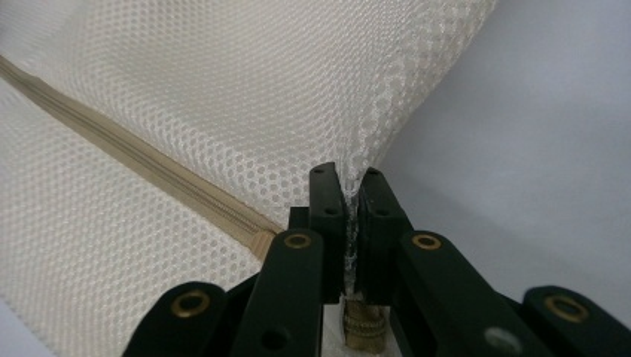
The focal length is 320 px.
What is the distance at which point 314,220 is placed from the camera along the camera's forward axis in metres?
0.079

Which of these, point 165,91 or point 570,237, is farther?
point 165,91

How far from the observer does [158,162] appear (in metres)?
0.180

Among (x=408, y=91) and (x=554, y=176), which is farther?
(x=554, y=176)

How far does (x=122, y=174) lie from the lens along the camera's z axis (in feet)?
0.601

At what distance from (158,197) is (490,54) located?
0.605 ft

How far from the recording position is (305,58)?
186 mm

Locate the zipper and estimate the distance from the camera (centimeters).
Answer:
(149, 168), 18.0 centimeters

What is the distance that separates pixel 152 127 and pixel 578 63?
0.708 ft

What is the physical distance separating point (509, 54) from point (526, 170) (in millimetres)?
57

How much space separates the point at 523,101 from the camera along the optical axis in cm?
14.9

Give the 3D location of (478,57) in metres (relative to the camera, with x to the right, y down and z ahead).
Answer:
(0.081, -0.060, 0.158)

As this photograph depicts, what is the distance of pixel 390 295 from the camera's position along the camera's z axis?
0.257 feet

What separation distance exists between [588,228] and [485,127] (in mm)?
58

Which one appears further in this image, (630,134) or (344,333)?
(630,134)

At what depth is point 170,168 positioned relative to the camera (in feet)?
0.581

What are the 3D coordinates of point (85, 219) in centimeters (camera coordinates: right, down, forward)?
(-13.0, 2.3, 18.2)

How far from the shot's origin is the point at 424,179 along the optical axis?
15.5 cm
